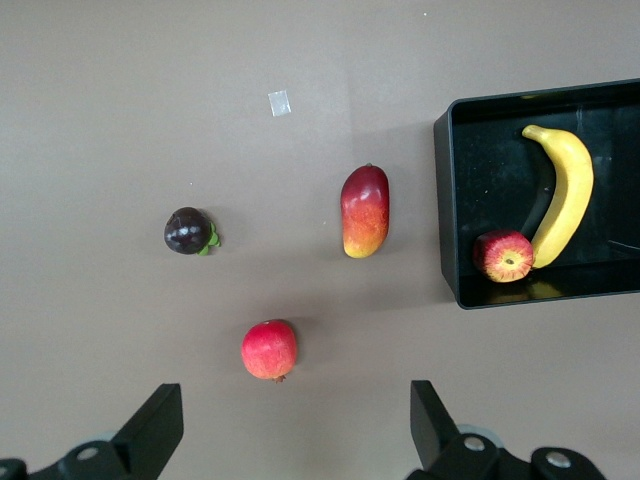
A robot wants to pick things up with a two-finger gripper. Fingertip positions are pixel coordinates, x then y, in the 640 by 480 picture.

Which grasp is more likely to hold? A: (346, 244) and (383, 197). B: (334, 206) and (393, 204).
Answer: B

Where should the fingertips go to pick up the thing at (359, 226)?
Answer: [[333, 212], [395, 209]]

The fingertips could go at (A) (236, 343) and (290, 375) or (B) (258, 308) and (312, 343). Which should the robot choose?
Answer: A

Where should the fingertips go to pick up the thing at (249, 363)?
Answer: [[238, 339], [300, 357]]

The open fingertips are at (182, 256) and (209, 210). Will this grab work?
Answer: Yes

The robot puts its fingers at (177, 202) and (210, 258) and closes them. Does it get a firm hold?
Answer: Yes

